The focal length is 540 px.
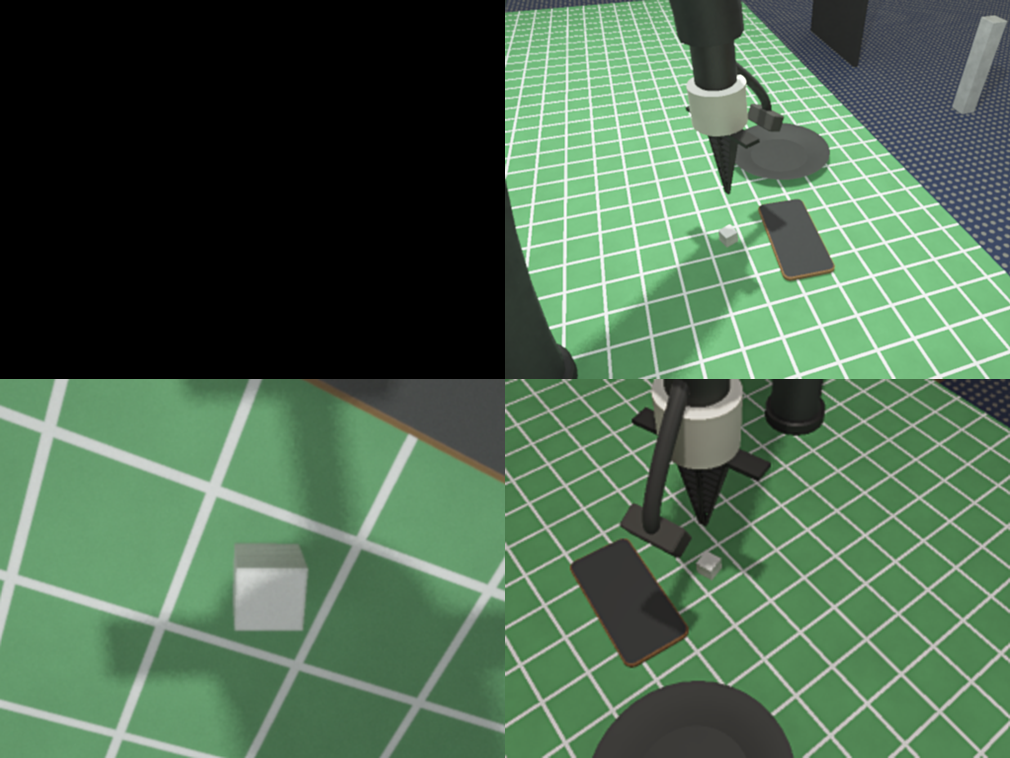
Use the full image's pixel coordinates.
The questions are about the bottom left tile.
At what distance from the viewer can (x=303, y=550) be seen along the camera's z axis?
0.18 m

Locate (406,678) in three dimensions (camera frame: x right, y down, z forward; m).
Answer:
(0.058, 0.041, 0.204)

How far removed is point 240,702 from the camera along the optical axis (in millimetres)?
204

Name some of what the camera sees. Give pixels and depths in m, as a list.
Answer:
- cube [268, 586]: 0.161 m

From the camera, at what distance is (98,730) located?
0.20 metres

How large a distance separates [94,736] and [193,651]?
0.05 meters

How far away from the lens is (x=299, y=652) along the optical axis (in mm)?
196

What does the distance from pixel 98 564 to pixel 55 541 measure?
15 millimetres

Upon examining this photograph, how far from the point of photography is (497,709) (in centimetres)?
21.3

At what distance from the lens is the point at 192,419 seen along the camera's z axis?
15.9cm

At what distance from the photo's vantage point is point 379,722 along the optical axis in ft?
0.70

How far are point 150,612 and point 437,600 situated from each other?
0.10m

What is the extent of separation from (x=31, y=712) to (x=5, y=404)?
110mm

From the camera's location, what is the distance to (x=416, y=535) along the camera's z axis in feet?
0.59

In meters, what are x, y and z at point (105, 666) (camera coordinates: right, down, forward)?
(-0.052, 0.035, 0.193)
